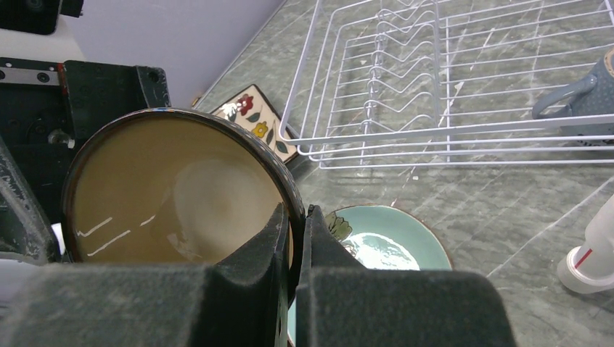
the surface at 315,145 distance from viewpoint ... 513 mm
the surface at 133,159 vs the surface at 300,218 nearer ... the surface at 300,218
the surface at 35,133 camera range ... 192 mm
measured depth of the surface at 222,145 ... 155 mm
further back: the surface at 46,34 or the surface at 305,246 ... the surface at 46,34
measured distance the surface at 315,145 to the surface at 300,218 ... 395 mm
